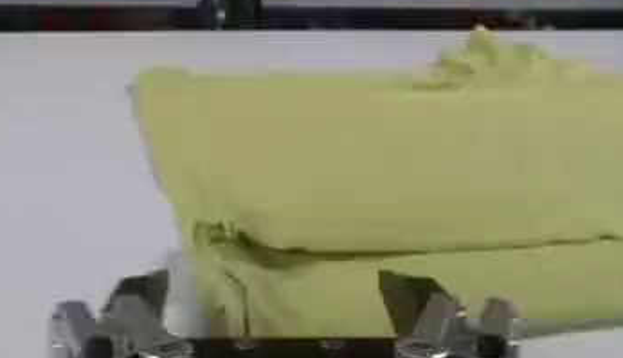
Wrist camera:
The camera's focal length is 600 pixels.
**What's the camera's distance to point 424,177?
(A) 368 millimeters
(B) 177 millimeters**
(A) 368 millimeters

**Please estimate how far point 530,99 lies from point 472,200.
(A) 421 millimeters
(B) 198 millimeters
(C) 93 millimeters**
(B) 198 millimeters

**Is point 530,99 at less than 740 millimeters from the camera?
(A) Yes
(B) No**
(A) Yes

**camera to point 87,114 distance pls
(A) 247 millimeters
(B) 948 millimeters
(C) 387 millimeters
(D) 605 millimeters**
(C) 387 millimeters

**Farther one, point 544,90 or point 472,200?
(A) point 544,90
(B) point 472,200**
(A) point 544,90

